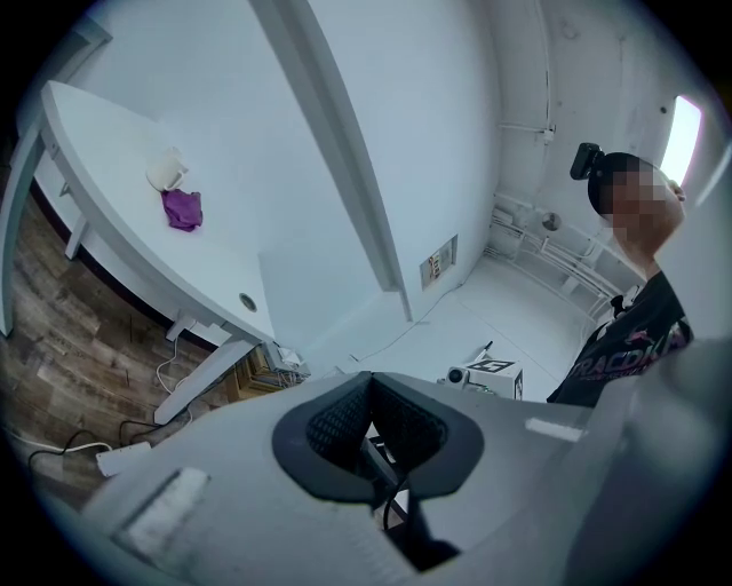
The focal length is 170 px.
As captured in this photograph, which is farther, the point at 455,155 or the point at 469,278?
the point at 469,278

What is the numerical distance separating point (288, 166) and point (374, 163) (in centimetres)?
40.3

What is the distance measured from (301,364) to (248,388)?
0.425 meters

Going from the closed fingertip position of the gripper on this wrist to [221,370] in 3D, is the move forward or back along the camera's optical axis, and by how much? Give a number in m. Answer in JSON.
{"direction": "forward", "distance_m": 0.285}

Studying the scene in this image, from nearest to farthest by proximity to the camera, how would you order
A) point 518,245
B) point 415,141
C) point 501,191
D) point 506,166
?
1. point 415,141
2. point 506,166
3. point 501,191
4. point 518,245

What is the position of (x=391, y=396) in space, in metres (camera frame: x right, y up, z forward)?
(0.013, -0.057, 0.082)

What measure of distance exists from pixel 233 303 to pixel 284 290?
2.204ft

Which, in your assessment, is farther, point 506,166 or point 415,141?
point 506,166

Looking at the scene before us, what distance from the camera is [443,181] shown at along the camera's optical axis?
3.443 feet

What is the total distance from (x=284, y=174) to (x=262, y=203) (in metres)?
0.164

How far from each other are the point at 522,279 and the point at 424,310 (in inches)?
59.36

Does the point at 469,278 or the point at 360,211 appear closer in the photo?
the point at 360,211

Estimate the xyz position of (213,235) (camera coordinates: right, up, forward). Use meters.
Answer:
(-0.492, 0.171, 0.434)

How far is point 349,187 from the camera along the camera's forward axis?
866 mm

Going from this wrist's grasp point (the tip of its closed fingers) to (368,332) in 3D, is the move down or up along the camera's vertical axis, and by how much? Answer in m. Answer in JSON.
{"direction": "down", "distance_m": 0.390}

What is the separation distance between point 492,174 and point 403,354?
214.7 centimetres

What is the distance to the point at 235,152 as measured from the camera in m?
0.493

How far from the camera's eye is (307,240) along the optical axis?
91.0 cm

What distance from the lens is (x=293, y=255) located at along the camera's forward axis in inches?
35.87

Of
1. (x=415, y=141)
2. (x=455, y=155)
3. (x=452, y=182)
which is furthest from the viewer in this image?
(x=452, y=182)

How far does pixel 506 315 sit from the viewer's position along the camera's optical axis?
177.0 cm

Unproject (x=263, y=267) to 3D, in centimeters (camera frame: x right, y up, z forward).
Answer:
(-55.4, 11.4, 84.5)

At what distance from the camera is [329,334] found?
143.9 centimetres

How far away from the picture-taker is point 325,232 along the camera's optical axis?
945mm

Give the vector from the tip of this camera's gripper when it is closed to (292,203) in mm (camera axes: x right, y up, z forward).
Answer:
(-371, 468, 645)

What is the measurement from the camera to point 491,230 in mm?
1935

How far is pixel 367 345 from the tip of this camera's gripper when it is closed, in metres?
1.783
